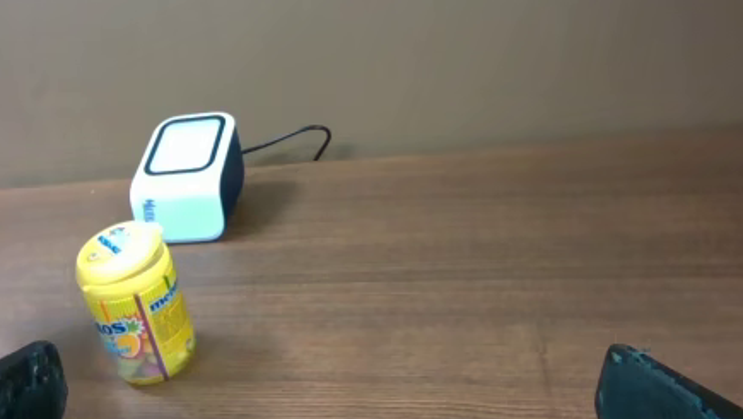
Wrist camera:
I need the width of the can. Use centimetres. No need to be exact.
5
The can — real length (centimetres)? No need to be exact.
10
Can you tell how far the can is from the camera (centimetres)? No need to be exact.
33
